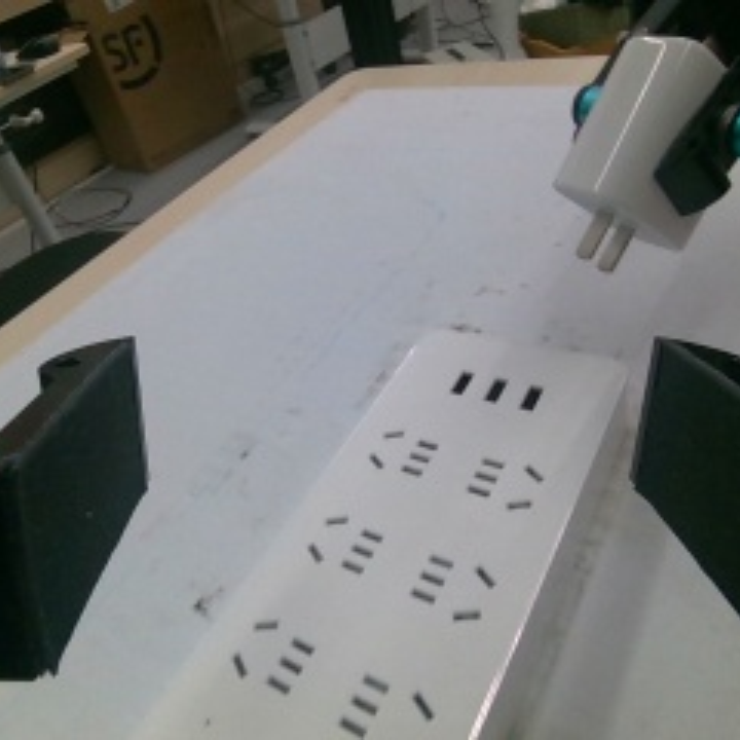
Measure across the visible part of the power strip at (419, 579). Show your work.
Actual size ≈ 9.1 cm
Opposite edges: (308, 499), (540, 667)
Size in the image = √((540 − 308)² + (667 − 499)²) = 286 px
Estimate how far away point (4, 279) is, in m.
1.077
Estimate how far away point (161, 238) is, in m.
0.536
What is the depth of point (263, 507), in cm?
28.1
